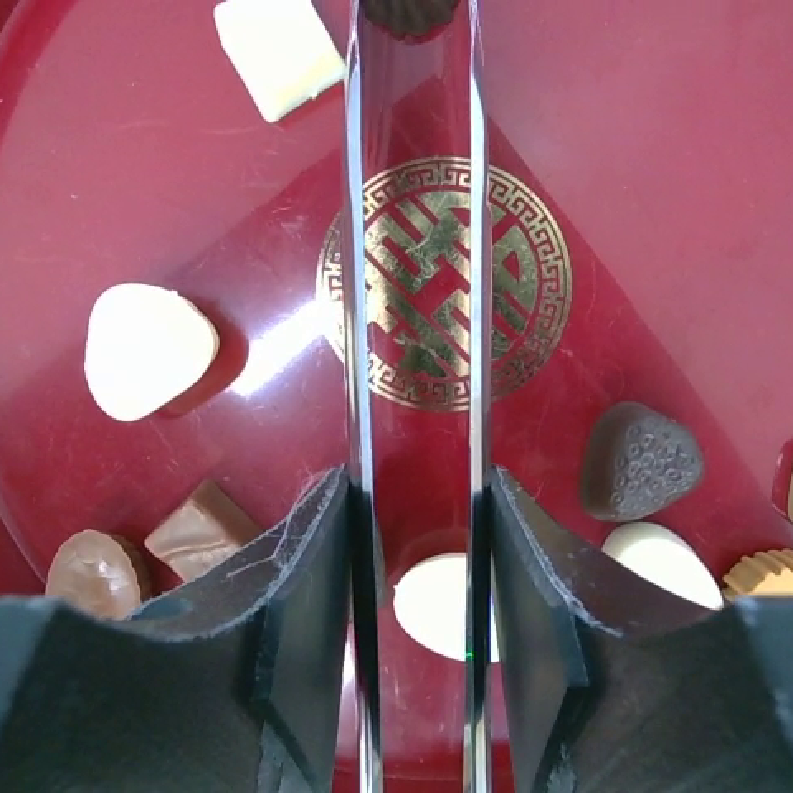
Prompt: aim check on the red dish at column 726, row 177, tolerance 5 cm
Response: no

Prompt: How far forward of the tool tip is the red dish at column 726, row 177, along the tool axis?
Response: 3.2 in

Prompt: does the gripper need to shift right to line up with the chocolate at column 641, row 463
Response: yes

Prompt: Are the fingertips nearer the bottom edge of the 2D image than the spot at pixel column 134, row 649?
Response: no

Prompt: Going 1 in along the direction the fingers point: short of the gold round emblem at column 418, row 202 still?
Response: yes

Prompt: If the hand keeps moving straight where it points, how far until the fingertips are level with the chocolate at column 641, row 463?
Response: 0.5 in

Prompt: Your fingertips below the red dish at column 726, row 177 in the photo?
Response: yes

